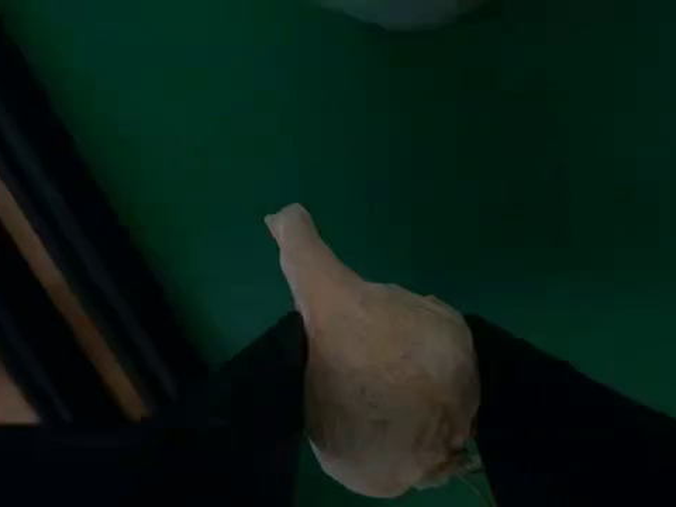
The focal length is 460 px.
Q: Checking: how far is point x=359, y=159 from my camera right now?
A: 6 inches
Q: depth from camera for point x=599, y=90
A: 5 inches
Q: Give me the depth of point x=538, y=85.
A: 5 inches
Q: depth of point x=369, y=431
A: 3 inches
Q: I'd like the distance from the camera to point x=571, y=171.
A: 5 inches
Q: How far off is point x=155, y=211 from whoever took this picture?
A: 7 inches
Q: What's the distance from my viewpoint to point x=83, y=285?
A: 7 inches
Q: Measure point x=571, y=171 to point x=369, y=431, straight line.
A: 4 inches
